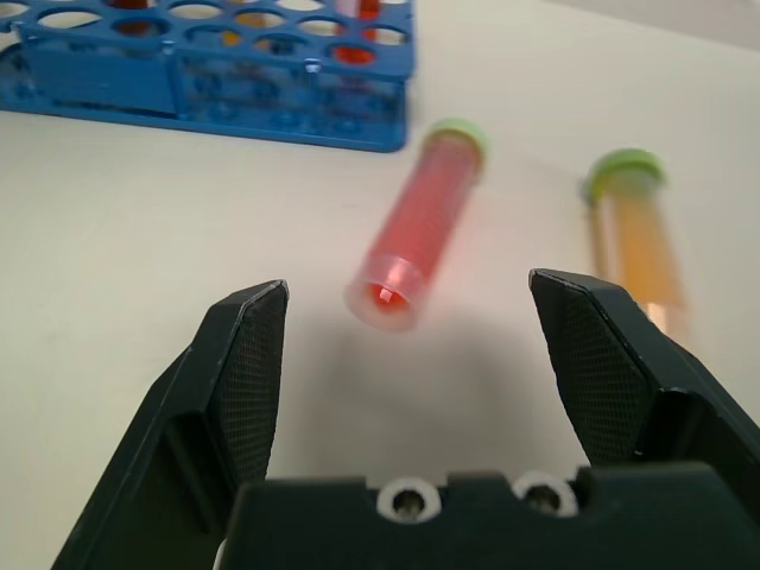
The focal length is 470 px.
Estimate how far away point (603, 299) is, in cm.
7.6
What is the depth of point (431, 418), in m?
0.147
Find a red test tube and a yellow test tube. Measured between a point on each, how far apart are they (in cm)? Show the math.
Red test tube: pixel (386, 296), depth ≈ 18.1 cm
Yellow test tube: pixel (634, 258), depth ≈ 19.2 cm
Difference across the image ≈ 10.4 cm
Depth difference = 19.2 − 18.1 = 1.1 cm
Total distance = √(difference across the image² + depth difference²) = √(10.4² + 1.1²) = 10.5 cm
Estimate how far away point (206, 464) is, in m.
0.064
